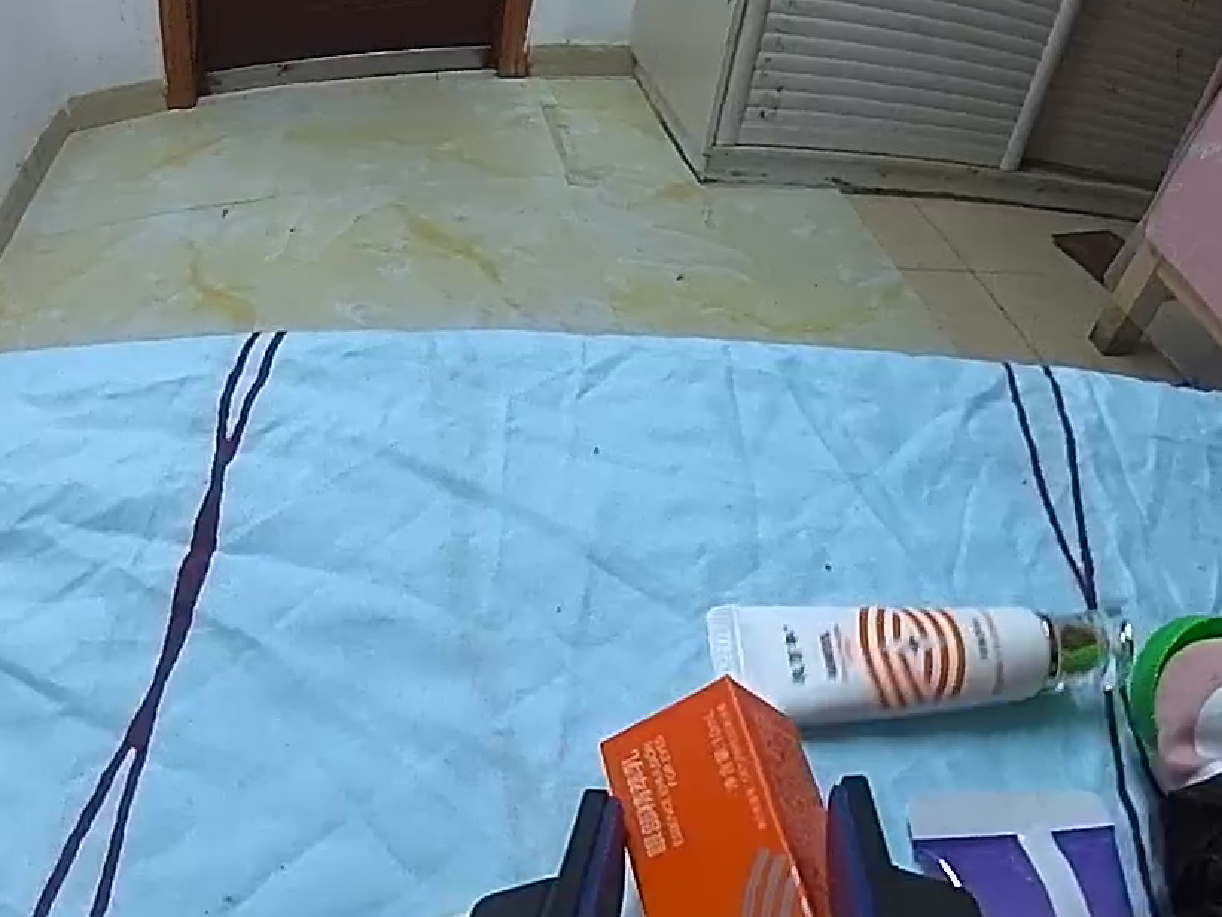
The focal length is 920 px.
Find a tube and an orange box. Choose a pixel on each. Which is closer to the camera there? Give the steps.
Tube: pixel (819, 660), depth ≈ 17.6 cm
Orange box: pixel (712, 782), depth ≈ 12.7 cm
Compare the depths: 12.7 < 17.6
Closer to the camera: orange box
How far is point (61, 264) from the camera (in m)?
1.312
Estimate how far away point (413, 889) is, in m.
0.140
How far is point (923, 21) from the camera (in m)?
1.577
